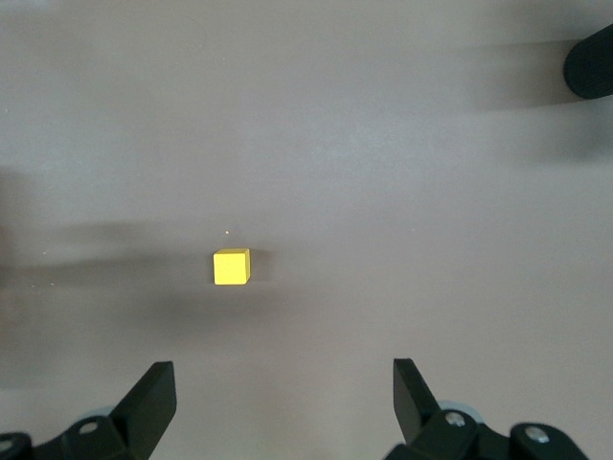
For this image, determine the depth of the spot at [594, 352]. Measure in millimetres. No need to be exact. Say it as you would aloud.
six hundred forty millimetres

For this image, determine the depth of the spot at [64, 197]. Measure in millimetres. No need to be exact. Say it as you would aloud.
six hundred seven millimetres

For this image, determine the depth of the spot at [414, 142]. Measure in millimetres. No need to be exact. Say it as you would aloud.
five hundred ninety-nine millimetres

